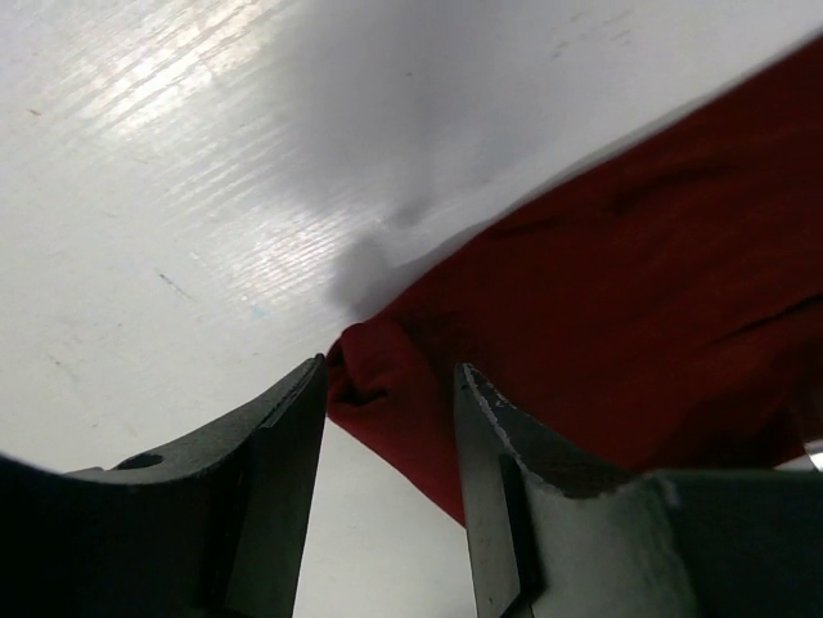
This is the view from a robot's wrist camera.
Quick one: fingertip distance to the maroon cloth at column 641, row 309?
roughly 13.4 cm

